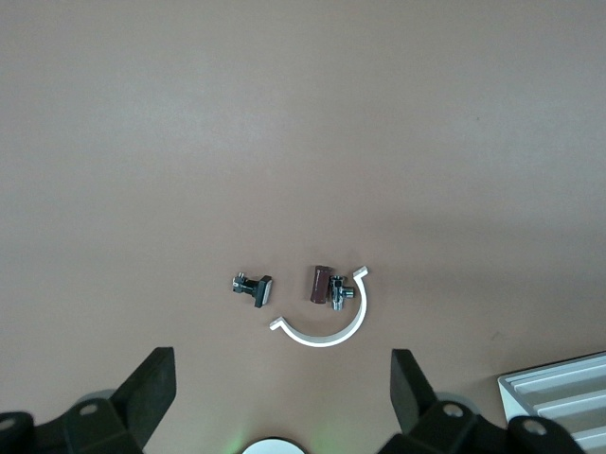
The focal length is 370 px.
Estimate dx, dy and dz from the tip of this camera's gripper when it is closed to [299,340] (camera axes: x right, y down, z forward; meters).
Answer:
(-0.001, 0.131, 0.484)

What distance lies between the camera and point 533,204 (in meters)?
0.612

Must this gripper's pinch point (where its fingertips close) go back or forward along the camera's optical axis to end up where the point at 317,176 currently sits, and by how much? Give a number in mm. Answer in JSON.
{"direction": "forward", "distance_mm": 448}

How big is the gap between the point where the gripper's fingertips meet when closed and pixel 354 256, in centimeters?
48.1

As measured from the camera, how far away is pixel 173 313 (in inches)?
26.10

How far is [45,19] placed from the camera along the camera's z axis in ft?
1.891

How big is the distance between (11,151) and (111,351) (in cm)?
38.9

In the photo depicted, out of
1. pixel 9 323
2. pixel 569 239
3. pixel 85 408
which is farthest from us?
pixel 9 323

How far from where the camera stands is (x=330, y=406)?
69.0 cm

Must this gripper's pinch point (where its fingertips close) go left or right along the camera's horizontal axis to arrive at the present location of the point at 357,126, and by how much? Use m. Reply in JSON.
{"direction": "right", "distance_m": 0.094}

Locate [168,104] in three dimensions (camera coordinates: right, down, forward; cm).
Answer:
(-22.5, -20.7, 59.6)

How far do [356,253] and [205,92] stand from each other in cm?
36.6

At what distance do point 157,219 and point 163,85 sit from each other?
22.2 centimetres

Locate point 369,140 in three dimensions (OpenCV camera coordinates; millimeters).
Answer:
(104, -148, 599)

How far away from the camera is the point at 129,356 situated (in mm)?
680

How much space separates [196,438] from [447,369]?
19.62 inches

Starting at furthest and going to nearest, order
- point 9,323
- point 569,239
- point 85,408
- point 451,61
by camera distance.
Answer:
point 9,323 → point 569,239 → point 451,61 → point 85,408

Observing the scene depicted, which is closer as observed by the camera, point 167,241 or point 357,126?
point 357,126

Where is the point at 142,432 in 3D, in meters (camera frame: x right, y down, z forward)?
(-0.056, 0.069, 0.124)

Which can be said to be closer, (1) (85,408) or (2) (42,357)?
(1) (85,408)

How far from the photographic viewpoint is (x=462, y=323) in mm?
654

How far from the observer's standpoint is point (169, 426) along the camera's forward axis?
706 millimetres

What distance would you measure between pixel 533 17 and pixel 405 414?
0.663 metres

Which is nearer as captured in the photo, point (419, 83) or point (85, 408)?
point (85, 408)

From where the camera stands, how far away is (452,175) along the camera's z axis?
0.606 meters

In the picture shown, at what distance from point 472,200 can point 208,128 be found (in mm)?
454

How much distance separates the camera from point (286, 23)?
22.40 inches
